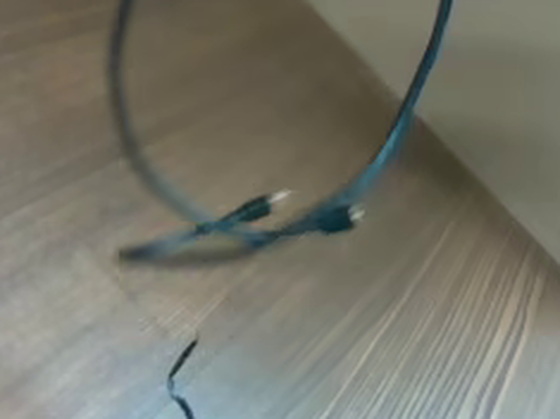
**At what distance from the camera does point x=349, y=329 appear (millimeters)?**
686mm

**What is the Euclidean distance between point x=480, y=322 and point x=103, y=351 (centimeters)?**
39.8cm

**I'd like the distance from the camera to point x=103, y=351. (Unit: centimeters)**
55.7cm

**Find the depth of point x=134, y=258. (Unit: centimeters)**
61.3cm

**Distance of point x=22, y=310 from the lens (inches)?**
21.4in

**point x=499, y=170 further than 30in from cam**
yes

